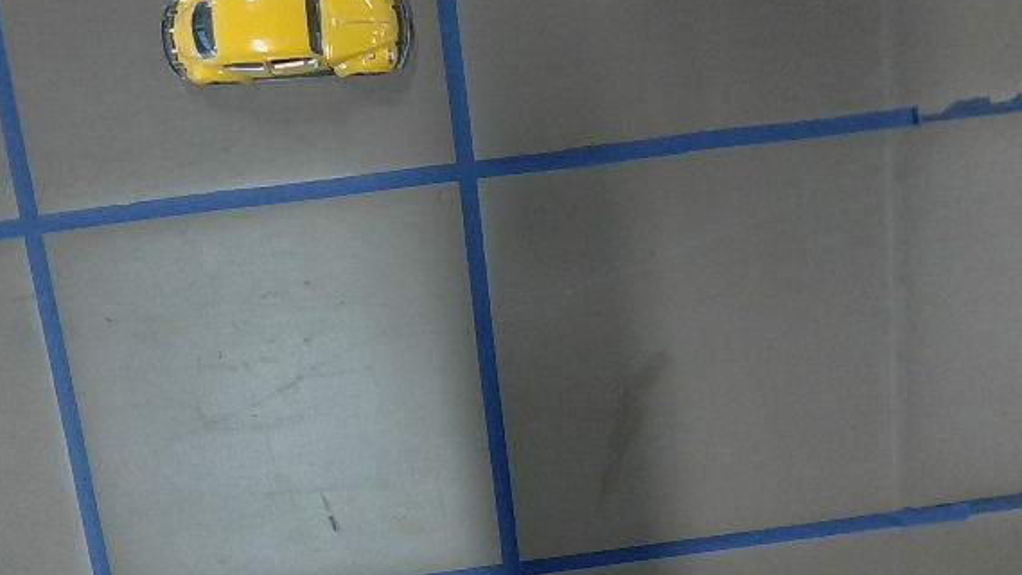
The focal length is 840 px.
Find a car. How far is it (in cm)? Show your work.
Position in the image: (229, 33)
Opposite edges: (162, 38), (409, 23)
Apparent size = √((409 − 162)² + (38 − 23)²) = 247 px
Physical size ≈ 12.7 cm
Distance = focal length × physical size ÷ apparent size = 840 × 12.7 ÷ 247 = 43.2 cm
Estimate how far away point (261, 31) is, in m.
0.417
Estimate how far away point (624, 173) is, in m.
0.463
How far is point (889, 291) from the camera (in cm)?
48.5
